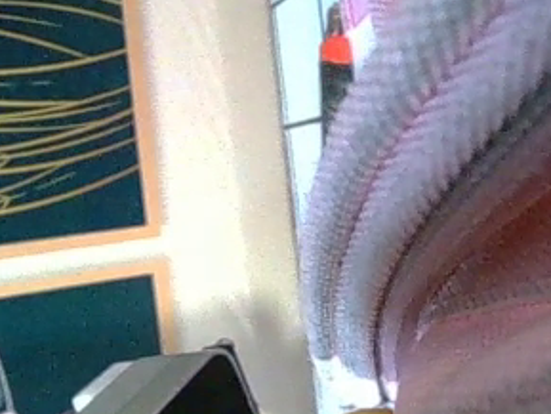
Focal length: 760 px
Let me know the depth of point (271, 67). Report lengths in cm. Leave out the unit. 71.0
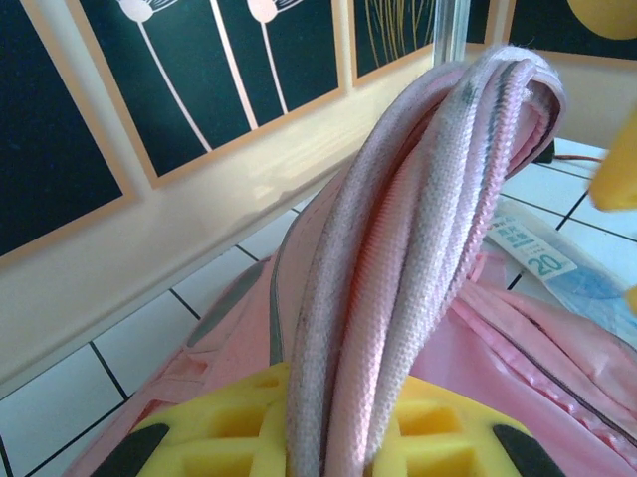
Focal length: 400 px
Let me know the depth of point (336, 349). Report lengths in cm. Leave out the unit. 6.2
